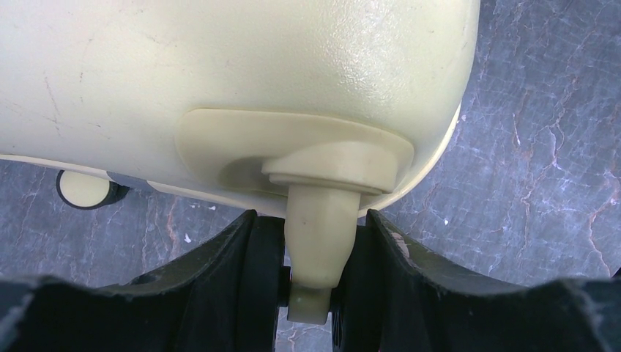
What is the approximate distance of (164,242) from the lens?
1.210ft

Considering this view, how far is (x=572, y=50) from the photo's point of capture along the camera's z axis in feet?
1.04

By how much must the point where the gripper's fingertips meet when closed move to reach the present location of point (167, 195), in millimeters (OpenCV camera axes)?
(-171, 3, 219)

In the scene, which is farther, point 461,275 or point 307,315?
point 307,315

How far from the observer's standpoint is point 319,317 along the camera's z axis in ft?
0.39

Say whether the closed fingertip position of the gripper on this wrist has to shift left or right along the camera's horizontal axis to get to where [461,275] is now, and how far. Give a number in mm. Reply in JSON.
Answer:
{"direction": "right", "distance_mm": 38}

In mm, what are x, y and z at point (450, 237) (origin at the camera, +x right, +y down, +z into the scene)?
(142, 63, 330)

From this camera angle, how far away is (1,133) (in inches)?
4.56

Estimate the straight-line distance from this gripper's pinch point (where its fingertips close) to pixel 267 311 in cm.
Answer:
5.1

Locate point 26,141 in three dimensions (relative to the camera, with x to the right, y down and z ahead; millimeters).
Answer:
(-109, -14, 118)

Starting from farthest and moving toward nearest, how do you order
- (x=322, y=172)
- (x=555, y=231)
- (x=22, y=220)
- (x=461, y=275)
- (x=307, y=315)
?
1. (x=22, y=220)
2. (x=555, y=231)
3. (x=307, y=315)
4. (x=322, y=172)
5. (x=461, y=275)

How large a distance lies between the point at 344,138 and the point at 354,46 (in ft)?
0.09

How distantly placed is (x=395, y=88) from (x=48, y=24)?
10.2 cm

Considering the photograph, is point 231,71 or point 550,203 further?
point 550,203

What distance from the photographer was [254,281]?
110 mm

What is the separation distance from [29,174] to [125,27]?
42.9cm

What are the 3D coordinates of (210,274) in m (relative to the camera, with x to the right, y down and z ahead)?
(-0.027, 0.025, 0.081)

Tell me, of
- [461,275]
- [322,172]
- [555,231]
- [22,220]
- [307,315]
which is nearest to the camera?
[461,275]

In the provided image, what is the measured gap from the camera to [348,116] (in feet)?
0.31

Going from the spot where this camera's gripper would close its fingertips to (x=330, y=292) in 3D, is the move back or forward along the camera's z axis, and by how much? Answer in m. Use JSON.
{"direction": "back", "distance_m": 0.033}

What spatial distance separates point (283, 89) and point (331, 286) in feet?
0.23

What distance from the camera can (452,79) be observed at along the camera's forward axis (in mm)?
102

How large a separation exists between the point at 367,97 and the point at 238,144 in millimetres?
43

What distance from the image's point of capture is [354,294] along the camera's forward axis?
11.0cm

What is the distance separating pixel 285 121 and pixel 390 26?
0.131 feet

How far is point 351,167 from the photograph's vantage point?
0.10 metres

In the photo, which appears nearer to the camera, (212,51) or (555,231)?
(212,51)
